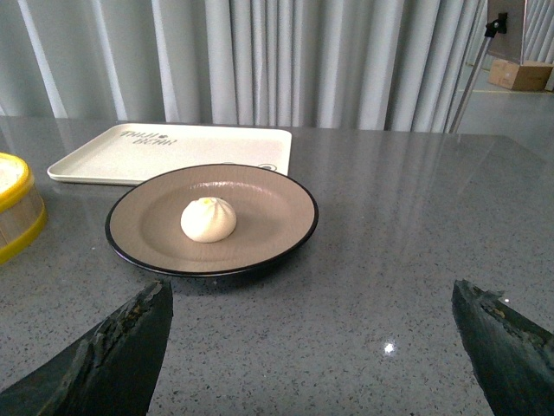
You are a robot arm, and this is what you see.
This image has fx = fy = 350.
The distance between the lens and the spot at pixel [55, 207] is 45.7 cm.
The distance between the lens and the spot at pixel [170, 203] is 41.0 cm.
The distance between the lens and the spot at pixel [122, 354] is 7.5 cm.
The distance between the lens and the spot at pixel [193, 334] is 28.3 cm.
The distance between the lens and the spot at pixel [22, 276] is 34.2 cm.
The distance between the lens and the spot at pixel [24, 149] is 63.8 cm.
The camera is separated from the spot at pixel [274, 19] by 67.0 cm.
